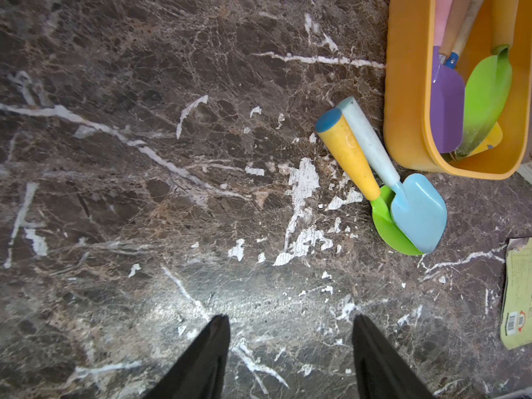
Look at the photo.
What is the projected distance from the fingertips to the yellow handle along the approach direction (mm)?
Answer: roughly 130 millimetres
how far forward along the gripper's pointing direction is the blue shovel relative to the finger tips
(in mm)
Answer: roughly 170 millimetres
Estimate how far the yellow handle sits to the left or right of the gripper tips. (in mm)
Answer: right by 51 millimetres
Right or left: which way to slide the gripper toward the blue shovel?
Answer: right
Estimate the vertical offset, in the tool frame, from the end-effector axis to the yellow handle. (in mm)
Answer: up by 33 millimetres
